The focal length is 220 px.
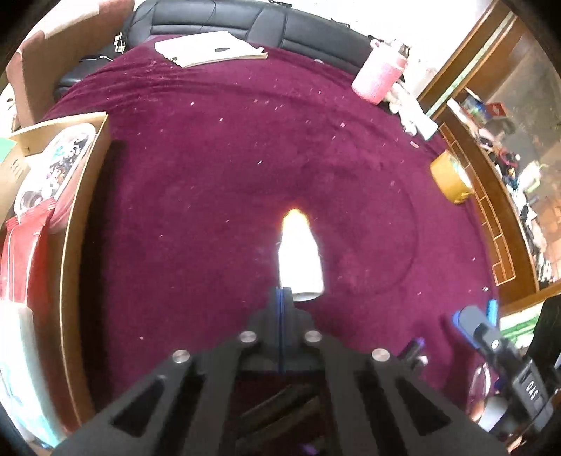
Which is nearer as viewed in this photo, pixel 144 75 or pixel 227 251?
pixel 227 251

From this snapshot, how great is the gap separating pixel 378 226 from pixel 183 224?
0.635ft

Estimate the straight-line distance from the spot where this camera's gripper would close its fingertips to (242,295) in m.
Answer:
0.031

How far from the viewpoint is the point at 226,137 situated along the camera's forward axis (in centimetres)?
20.3

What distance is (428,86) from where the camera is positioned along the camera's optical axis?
3.304 ft

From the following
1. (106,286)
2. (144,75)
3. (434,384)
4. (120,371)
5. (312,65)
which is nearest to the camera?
(120,371)

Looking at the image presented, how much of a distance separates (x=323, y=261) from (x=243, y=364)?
0.121 metres

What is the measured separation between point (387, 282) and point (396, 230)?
2.75 inches

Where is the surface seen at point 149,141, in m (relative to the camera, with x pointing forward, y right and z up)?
(0.172, -0.131, 0.095)

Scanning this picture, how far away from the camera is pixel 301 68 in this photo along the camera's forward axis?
36.1 centimetres

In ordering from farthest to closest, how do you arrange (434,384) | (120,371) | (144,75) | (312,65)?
1. (312,65)
2. (144,75)
3. (434,384)
4. (120,371)

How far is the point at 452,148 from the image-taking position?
33.73 inches

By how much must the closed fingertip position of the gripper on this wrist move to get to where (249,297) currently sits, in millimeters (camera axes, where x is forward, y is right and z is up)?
(15, -21, -9)

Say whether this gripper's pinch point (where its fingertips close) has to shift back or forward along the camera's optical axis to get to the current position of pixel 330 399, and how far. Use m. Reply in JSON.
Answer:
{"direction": "back", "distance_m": 0.082}

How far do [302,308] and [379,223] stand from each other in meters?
0.133

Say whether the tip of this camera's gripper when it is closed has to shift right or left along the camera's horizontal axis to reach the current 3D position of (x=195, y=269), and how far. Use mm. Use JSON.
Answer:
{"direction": "left", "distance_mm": 59}

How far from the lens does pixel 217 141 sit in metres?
0.197

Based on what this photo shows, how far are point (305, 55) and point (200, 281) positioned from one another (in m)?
1.383

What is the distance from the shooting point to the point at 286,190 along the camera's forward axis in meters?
0.197

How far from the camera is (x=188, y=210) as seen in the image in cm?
15.8

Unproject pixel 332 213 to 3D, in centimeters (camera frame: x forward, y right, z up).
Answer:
(20.3, 5.0, 2.1)

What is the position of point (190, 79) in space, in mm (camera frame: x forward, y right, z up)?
(235, -132, 232)

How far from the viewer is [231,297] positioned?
0.466 feet

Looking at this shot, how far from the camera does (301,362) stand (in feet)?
0.241

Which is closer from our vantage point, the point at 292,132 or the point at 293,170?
the point at 293,170

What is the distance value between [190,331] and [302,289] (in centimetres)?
8.0

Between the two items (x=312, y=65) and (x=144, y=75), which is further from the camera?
(x=312, y=65)
